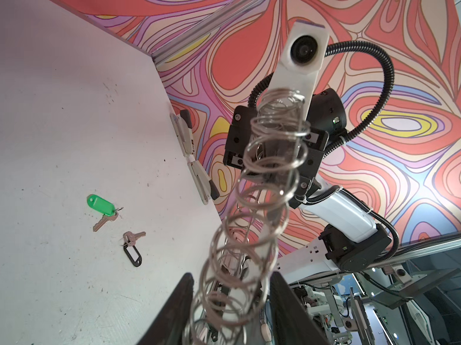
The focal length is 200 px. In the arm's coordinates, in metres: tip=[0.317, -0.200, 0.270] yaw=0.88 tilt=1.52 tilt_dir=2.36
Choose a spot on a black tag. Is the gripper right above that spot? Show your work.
Black tag: at (133, 252)
Going straight down, the gripper lands: left of the image
Gap right in the image ≈ 0.117 m
Gap up in the image ≈ 0.176 m
Image right, in the arm's axes = (cos(yaw), sin(yaw)) = (cos(0.88), sin(0.88)) = (0.637, 0.771)
Image up, in the arm's axes = (-sin(yaw), cos(yaw)) = (-0.771, 0.637)
Move = gap right × image right + gap up × image up = 0.117 × (0.637, 0.771) + 0.176 × (-0.771, 0.637) = (-0.061, 0.202) m
Target = tip + move = (0.317, -0.200) + (-0.061, 0.202) = (0.256, 0.002) m
Distance to move = √((-0.061)² + 0.202²) = 0.211 m
Lined up (within 0.02 m)? 0.211 ≥ 0.02, so no
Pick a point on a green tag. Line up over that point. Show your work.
Green tag: at (101, 204)
Going straight down, the gripper lands: left of the image
Gap right in the image ≈ 0.021 m
Gap up in the image ≈ 0.203 m
Image right, in the arm's axes = (cos(yaw), sin(yaw)) = (cos(0.88), sin(0.88)) = (0.637, 0.771)
Image up, in the arm's axes = (-sin(yaw), cos(yaw)) = (-0.771, 0.637)
Move = gap right × image right + gap up × image up = 0.021 × (0.637, 0.771) + 0.203 × (-0.771, 0.637) = (-0.143, 0.146) m
Target = tip + move = (0.317, -0.200) + (-0.143, 0.146) = (0.174, -0.054) m
Distance to move = √((-0.143)² + 0.146²) = 0.204 m
Lined up before moving (within 0.02 m)? 0.204 ≥ 0.02, so no
